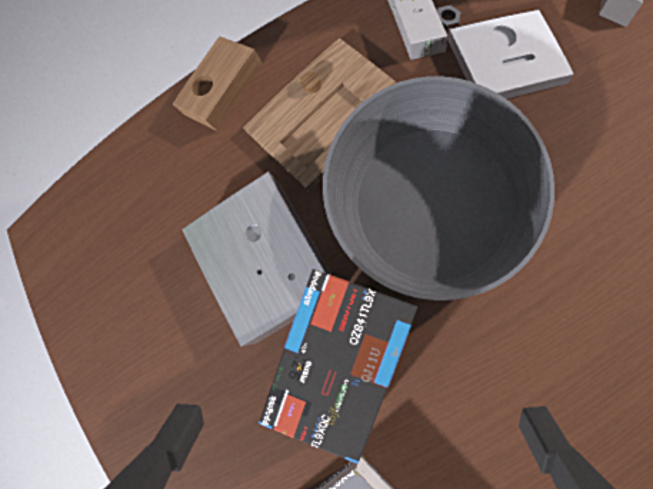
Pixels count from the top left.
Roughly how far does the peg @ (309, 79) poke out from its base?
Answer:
0.9 cm
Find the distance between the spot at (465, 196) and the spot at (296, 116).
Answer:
14.3 cm
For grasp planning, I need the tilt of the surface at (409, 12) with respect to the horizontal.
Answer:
1°
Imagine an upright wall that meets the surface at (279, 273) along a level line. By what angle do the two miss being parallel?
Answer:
90°
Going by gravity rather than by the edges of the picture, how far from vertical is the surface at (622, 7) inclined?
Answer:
0°
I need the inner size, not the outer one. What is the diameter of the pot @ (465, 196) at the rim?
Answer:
13.8 cm
